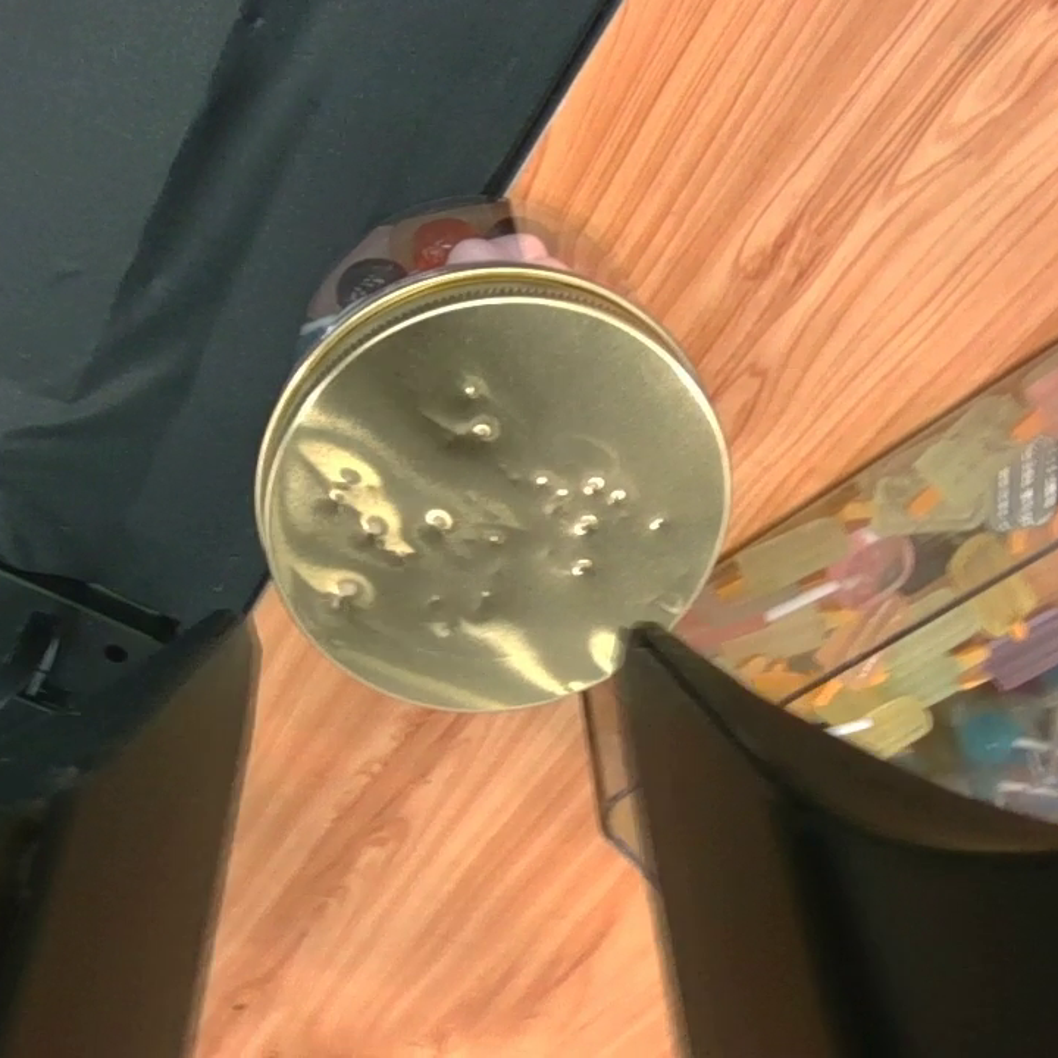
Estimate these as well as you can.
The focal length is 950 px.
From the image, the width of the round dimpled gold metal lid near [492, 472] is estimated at 0.08 m.
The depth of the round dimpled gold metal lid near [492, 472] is 0.16 m.
